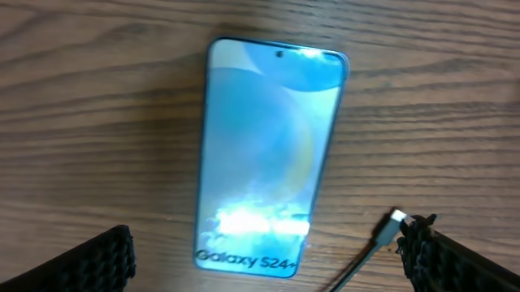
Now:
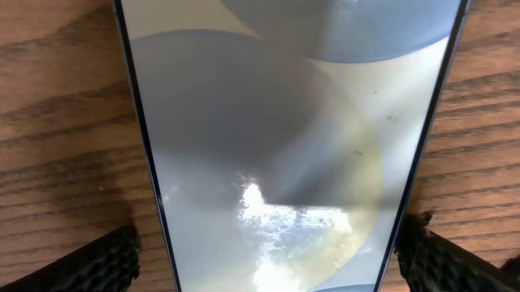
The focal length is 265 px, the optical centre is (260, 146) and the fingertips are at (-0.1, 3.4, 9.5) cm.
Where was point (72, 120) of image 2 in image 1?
[167, 100]
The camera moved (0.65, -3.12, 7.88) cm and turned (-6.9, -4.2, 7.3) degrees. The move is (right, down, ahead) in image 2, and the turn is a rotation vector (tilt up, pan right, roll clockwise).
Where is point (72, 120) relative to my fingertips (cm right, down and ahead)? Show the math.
Same point in image 1: (167, 100)
Lens distortion: small
With the camera's turn undone = (167, 100) rotated by (6.9, 4.2, -7.3) degrees = (179, 79)
Disparity in x = 179 - 72 = 107 px
Pixels from centre = 179 - 260 = -81 px
Depth = (focal length * move right - pixels from centre * move ahead) / disparity = (265 * 0.65 - (-81) * 7.88) / 107 = (172.25 - (-638.28)) / 107 = 810.53 / 107 = 7.6 cm
Right of the camera = (x - centre x) * depth / focal length = (72 - 260) * 7.6 / 265 = -5.4 cm
Down from the camera = (y - centre y) * depth / focal length = (120 - 146) * 7.6 / 265 = -0.7 cm
Offset = (right, down, depth) - fingertips = (-5.4, -0.7, 7.6) - (-0.1, 3.4, 9.5) = (-5.3, -4.1, -1.9) cm
Between the fingers? no
